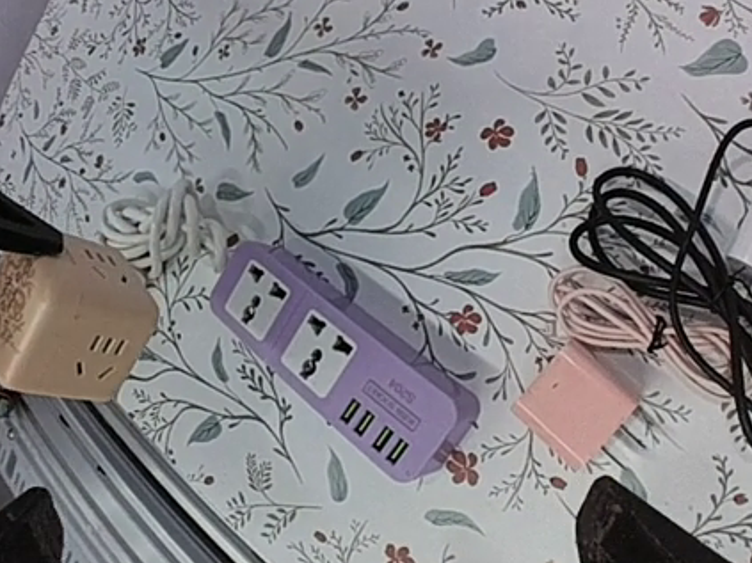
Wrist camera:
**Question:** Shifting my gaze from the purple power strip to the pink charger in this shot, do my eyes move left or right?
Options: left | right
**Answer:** right

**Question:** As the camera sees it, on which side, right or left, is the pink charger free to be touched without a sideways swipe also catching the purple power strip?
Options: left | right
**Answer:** right

